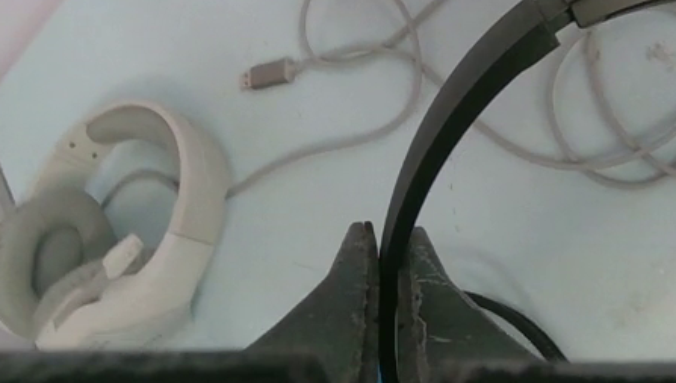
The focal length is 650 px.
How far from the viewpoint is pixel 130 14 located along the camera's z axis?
0.595m

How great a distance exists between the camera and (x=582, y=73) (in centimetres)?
37.2

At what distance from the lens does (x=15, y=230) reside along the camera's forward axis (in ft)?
1.641

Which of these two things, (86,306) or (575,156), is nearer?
(575,156)

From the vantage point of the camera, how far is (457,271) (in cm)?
40.5

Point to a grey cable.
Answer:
(602, 97)

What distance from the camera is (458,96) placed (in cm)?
10.7

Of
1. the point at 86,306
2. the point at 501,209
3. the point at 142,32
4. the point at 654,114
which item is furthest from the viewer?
the point at 142,32

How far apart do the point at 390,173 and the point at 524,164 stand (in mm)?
92

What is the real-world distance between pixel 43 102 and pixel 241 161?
25.9 cm

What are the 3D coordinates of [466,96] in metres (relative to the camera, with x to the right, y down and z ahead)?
(0.021, -0.016, 0.105)

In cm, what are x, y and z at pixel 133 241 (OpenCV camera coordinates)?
(-13.4, 3.3, 44.9)

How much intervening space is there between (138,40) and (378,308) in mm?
543

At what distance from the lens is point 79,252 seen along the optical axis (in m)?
0.552

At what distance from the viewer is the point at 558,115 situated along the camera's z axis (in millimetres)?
378

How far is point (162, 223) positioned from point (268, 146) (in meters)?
0.119

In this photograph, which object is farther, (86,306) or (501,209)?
(86,306)

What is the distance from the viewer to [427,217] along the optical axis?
41.9 cm
